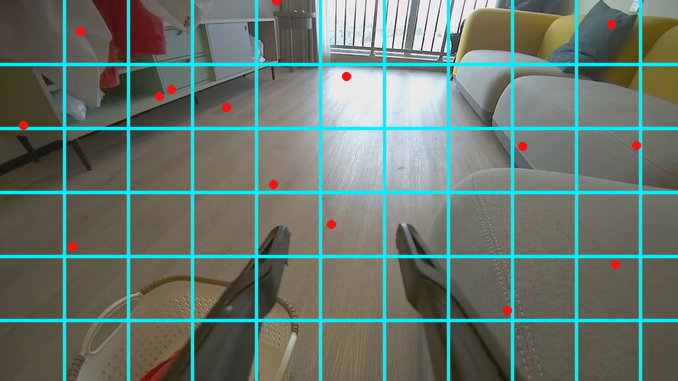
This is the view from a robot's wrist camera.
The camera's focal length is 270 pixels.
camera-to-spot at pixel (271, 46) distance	2.331 m
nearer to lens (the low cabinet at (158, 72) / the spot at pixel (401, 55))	The low cabinet at (158, 72)
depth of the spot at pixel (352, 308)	0.605 m
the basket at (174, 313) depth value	0.476 m
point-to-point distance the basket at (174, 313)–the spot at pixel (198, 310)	0.050 m
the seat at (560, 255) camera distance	0.282 m
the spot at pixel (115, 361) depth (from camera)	0.413 m
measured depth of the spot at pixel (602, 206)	0.340 m
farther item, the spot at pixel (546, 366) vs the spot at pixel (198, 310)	The spot at pixel (198, 310)
